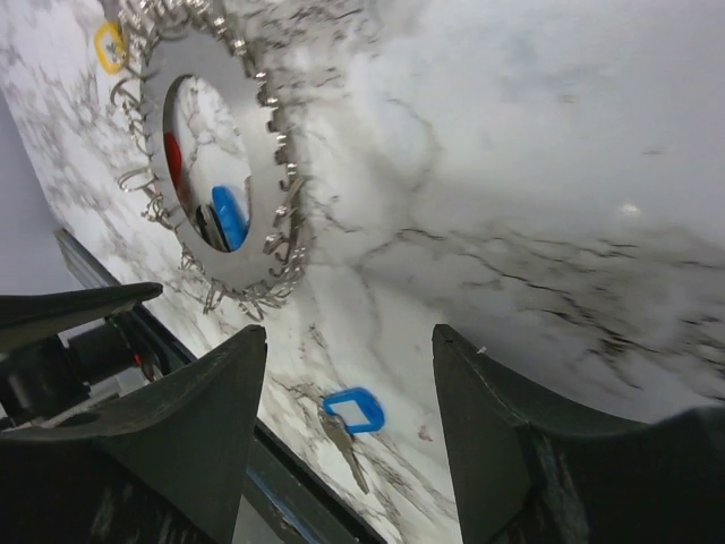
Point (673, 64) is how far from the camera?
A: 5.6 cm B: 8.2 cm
B
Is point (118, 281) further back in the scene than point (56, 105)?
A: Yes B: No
A
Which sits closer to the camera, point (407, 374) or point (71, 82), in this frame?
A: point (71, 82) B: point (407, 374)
B
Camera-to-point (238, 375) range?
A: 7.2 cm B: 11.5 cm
B
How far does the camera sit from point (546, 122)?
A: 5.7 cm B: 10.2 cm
B
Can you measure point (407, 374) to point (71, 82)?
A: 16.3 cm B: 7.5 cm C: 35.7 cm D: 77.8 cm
C
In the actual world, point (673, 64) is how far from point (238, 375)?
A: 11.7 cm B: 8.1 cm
A
